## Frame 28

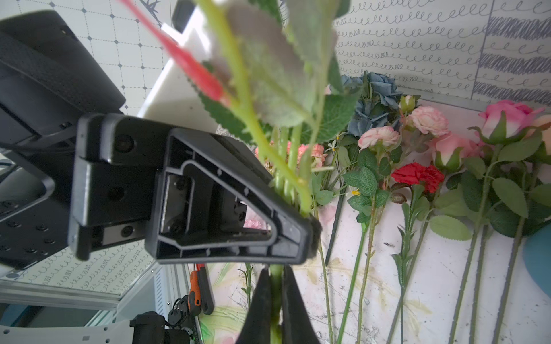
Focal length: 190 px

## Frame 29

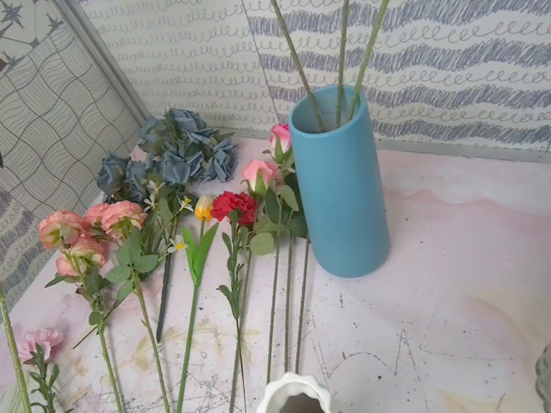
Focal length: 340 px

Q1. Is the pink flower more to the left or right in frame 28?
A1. right

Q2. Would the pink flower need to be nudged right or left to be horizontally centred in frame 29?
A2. right

